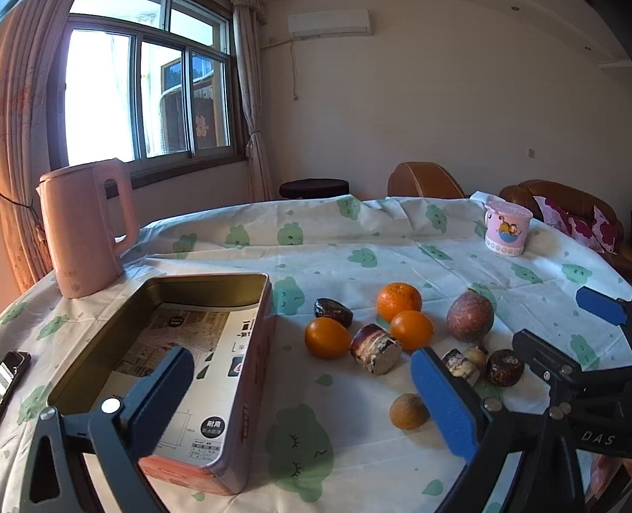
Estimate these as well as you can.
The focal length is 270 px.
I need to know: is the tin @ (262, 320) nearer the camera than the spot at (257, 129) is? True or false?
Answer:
True
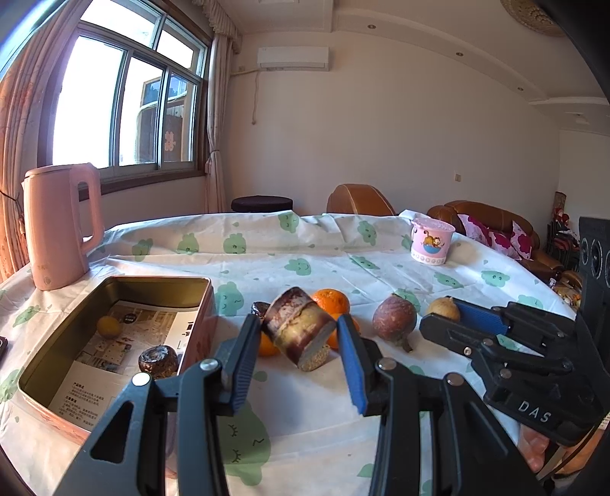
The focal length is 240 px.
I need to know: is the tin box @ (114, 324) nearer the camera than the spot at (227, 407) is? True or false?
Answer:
False
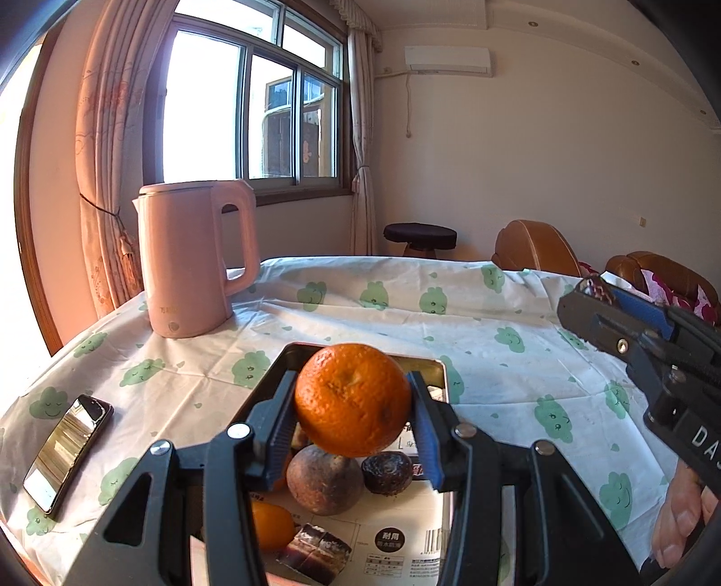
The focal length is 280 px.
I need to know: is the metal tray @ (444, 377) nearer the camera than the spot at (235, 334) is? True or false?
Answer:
True
